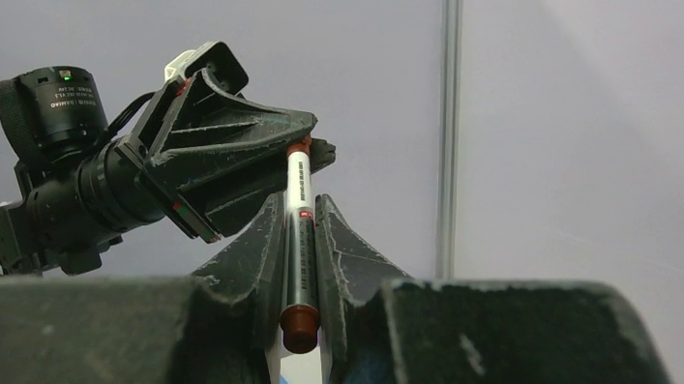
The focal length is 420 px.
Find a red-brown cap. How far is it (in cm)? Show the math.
Location: (300, 316)
Opposite edges: (299, 305), (299, 353)
Size in pixels = 353 - 305 = 48 px
Actual size: about 1.2 cm
Depth = focal length * actual size / size in pixels = 420 * 1.2 / 48 = 10.5 cm
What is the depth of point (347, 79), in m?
0.823
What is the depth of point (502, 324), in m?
0.032
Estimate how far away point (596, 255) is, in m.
0.696
